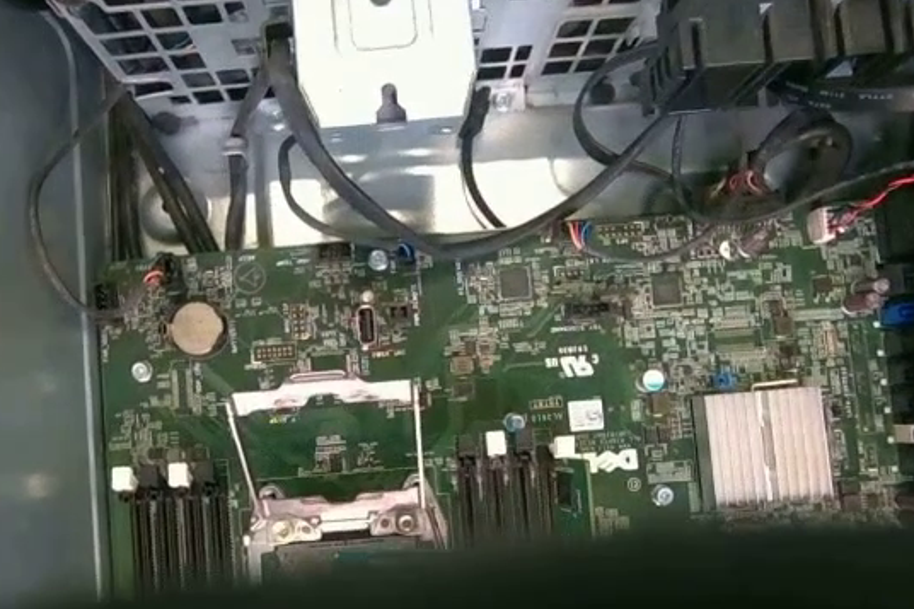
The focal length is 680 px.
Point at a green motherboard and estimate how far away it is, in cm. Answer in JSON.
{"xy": [316, 405], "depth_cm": 25.9}
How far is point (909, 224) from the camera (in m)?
0.243
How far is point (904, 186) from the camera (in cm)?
24.2
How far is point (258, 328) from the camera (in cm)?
26.1
